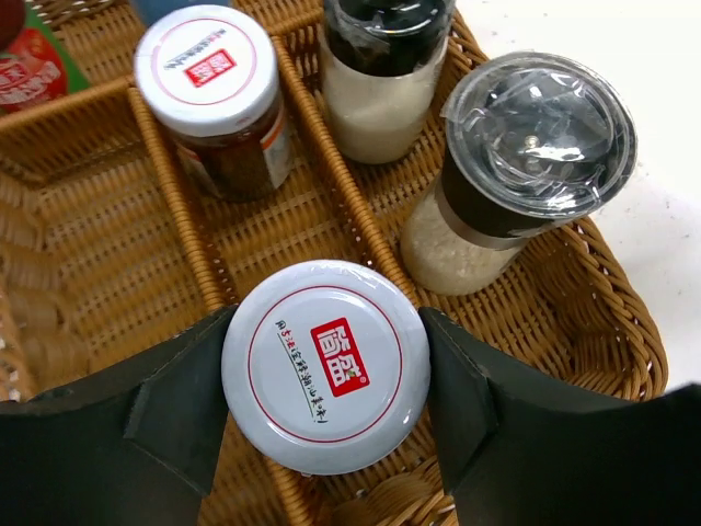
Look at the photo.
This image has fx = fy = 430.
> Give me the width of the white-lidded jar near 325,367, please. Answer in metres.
Roughly 0.056 m
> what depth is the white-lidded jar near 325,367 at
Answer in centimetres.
Roughly 11.3 cm
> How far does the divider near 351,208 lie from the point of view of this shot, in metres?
Roughly 0.222 m
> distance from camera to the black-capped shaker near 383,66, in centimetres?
Roughly 19.0 cm
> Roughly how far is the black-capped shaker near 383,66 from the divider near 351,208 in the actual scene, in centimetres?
Roughly 6.9 cm
